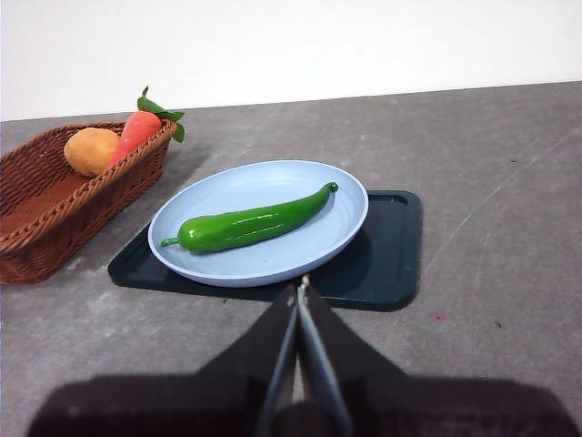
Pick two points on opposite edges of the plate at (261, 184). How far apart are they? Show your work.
True size ≈ 18.9 cm
Edge pixels: (149, 246), (367, 202)
Size in the image = sqrt((367 - 149)^2 + (246 - 202)^2) = 222 px
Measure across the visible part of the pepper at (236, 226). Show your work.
True size ≈ 15.3 cm
Edge pixels: (162, 246), (325, 204)
Size in the image = sqrt((325 - 162)^2 + (246 - 204)^2) = 168 px
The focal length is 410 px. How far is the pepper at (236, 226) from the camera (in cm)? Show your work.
Distance = focal length * true size / size in the image = 410 * 15.3 / 168 = 37.3 cm
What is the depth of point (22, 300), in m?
0.353
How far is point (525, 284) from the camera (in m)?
0.295
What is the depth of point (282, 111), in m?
0.715
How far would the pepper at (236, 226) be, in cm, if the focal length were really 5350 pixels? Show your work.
Distance = focal length * true size / size in the image = 5350 * 15.3 / 168 = 487.2 cm
